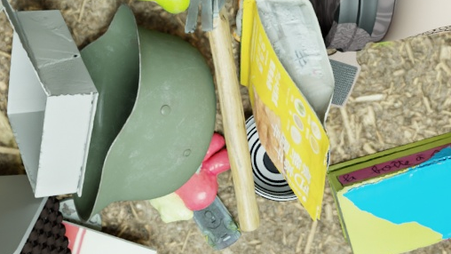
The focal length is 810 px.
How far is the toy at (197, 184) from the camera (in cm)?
107.4
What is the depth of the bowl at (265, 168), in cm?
105.2
